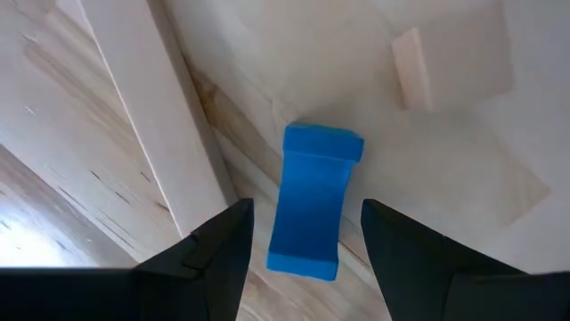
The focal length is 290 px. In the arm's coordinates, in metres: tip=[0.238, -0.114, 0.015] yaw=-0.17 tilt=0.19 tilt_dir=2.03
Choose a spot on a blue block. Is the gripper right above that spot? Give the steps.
Blue block: pixel (321, 148)
Going straight down, the gripper lands at: (314, 205)
Offset right in the picture ~ 0.003 m
Offset up in the picture ~ 0.025 m
Picture right, in the arm's axes = (cos(yaw), sin(yaw)) = (cos(-0.17), sin(-0.17)) = (0.986, -0.169)
Picture up, in the arm's axes = (-sin(yaw), cos(yaw)) = (0.169, 0.986)
Move = offset right * picture right + offset up * picture up = 0.003 * (0.986, -0.169) + 0.025 * (0.169, 0.986) = (0.007, 0.024) m
New position = tip + move = (0.238, -0.114) + (0.007, 0.024) = (0.245, -0.090) m
Length of the move = sqrt(0.007**2 + 0.024**2) = 0.025 m
Lined up (within 0.02 m)? 0.025 >= 0.02, so no
